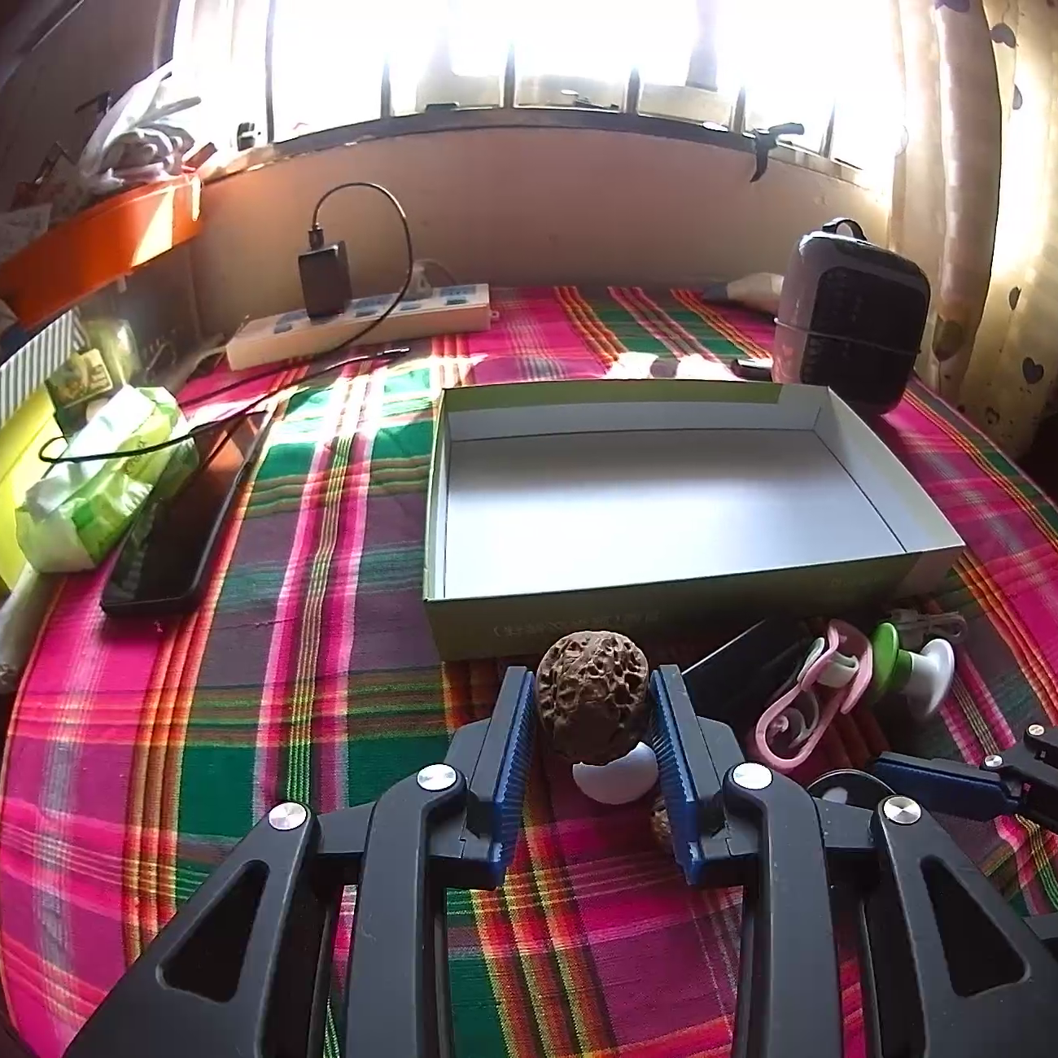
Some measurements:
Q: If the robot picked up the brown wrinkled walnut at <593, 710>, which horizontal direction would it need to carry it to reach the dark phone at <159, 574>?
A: left
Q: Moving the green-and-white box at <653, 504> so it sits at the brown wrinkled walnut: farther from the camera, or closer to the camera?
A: closer
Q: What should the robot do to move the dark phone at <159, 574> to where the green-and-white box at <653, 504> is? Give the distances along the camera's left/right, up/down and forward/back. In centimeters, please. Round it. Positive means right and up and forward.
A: (+25, +4, +6)
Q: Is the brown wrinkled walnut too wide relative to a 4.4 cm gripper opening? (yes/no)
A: no
